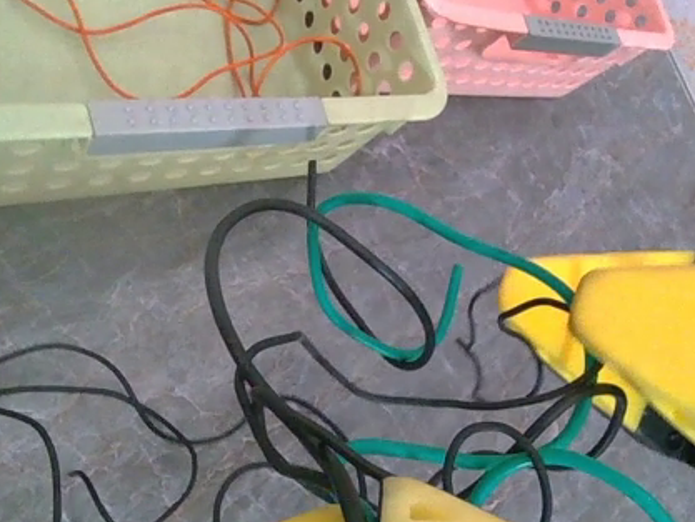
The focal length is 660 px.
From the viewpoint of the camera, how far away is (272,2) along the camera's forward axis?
0.340 meters

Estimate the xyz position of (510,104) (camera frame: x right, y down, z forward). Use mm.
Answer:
(106, -101, 426)

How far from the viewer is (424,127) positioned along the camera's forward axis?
37.6 cm

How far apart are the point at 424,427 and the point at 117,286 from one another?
0.152 meters

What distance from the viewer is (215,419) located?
0.841 ft

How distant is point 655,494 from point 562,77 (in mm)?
257

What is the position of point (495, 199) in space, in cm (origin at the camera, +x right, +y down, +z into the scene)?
(8.8, -3.6, 38.8)

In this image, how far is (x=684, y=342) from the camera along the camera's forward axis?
0.411ft

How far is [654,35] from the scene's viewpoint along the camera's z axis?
382 millimetres

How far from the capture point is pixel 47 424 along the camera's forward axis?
0.740ft

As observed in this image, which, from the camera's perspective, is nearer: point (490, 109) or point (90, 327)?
point (90, 327)

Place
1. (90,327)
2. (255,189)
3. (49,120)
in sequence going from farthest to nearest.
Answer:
(255,189), (90,327), (49,120)

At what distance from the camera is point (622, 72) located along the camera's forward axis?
0.519 metres

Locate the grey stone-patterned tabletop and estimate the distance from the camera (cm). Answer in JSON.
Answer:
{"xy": [34, 261], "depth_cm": 24.2}

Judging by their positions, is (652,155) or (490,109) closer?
(490,109)

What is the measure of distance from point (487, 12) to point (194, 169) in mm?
150

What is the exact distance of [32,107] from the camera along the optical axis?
0.175 metres

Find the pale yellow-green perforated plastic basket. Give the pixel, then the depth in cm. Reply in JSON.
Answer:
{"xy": [207, 125], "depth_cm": 20.1}

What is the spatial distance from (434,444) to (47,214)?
7.64 inches
